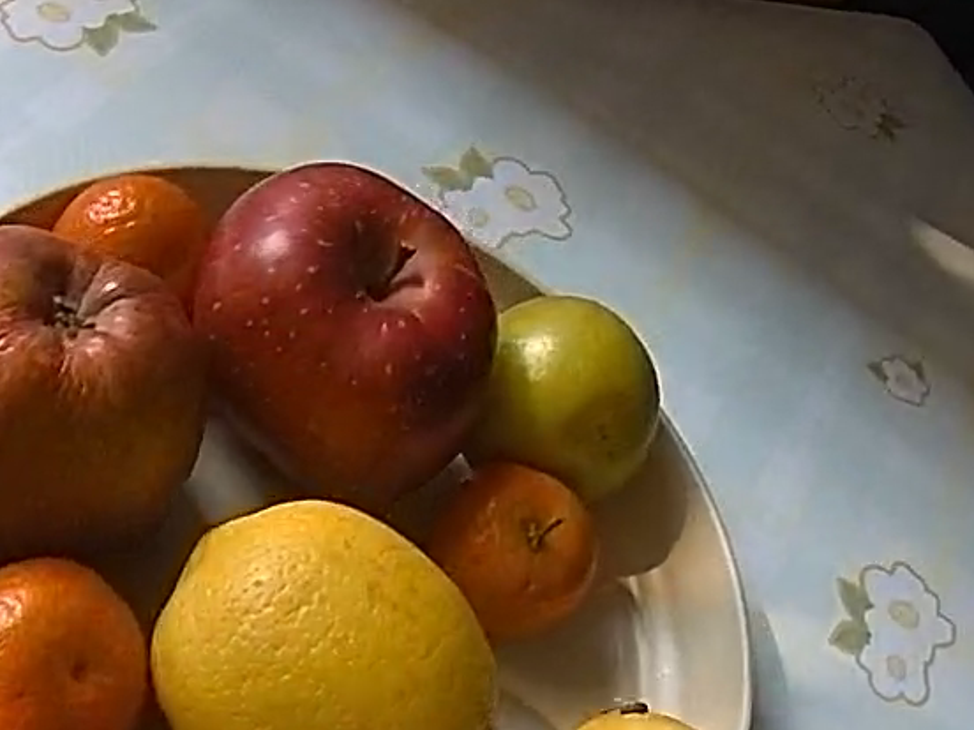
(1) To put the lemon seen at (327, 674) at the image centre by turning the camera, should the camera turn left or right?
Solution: left
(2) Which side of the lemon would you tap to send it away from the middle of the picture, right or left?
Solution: right
